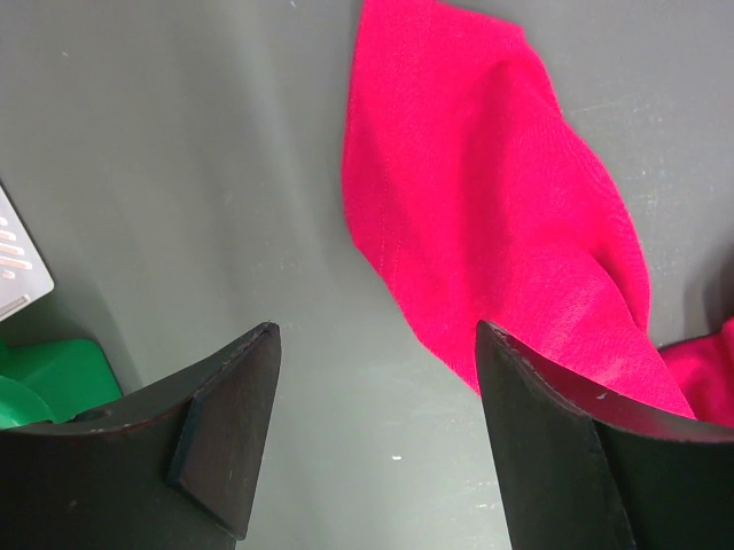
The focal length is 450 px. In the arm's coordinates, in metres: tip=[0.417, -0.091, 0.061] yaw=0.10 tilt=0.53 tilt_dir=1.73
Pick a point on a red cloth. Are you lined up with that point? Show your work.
Red cloth: at (483, 209)
Going straight down, the gripper lands at: (380, 288)
Error right in the image ≈ 0.038 m
Error up in the image ≈ 0.036 m
Image right, in the arm's axes = (cos(yaw), sin(yaw)) = (cos(0.10), sin(0.10)) = (0.995, 0.100)
Image up, in the arm's axes = (-sin(yaw), cos(yaw)) = (-0.100, 0.995)
Move = error right * image right + error up * image up = 0.038 * (0.995, 0.100) + 0.036 * (-0.100, 0.995) = (0.034, 0.040) m
New position = tip + move = (0.417, -0.091) + (0.034, 0.040) = (0.451, -0.051) m
Distance to move = sqrt(0.034^2 + 0.040^2) = 0.052 m
Lined up (within 0.02 m)? 0.052 >= 0.02, so no
